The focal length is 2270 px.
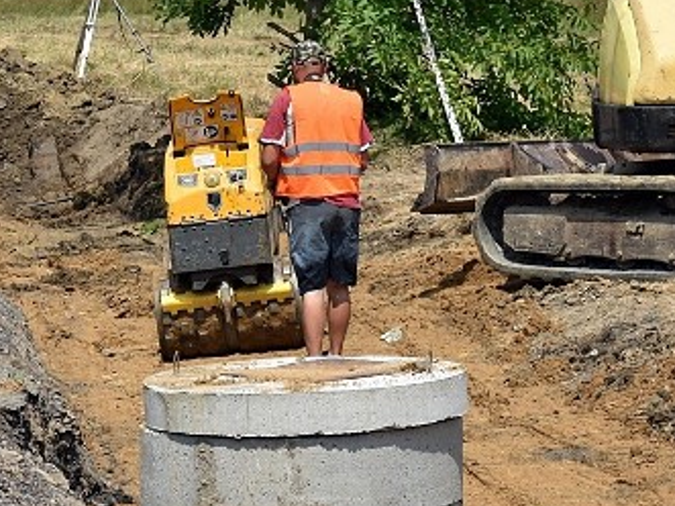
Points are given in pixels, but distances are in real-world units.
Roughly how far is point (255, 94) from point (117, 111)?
429 centimetres

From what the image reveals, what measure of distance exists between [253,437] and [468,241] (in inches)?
387

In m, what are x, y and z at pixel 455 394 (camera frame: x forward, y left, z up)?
(9.19, -0.48, -0.57)

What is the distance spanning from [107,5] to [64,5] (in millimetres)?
5732

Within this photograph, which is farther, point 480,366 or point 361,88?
point 361,88

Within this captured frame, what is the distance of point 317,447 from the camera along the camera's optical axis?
8.91 m

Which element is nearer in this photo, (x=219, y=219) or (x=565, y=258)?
(x=219, y=219)

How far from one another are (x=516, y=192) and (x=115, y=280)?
3495 mm

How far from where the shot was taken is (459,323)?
52.5 feet

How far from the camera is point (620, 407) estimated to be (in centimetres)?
1298

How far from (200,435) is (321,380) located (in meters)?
0.55

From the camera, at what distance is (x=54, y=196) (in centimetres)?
2249

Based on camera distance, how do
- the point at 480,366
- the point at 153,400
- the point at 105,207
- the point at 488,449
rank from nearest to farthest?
1. the point at 153,400
2. the point at 488,449
3. the point at 480,366
4. the point at 105,207

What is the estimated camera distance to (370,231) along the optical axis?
19.6 meters

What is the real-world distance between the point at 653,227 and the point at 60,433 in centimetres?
610

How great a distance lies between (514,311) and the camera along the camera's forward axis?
52.1 ft

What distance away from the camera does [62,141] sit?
2328 cm

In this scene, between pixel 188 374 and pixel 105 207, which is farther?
pixel 105 207

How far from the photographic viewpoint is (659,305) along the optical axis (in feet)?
48.0

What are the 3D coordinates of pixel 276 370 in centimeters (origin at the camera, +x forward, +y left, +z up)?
(961, 26, -50)

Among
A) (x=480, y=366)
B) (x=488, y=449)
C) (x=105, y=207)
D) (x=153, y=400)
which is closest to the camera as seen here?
(x=153, y=400)

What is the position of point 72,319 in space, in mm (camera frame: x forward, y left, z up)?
(16254, 1904, -476)

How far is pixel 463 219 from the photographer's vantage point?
19472mm
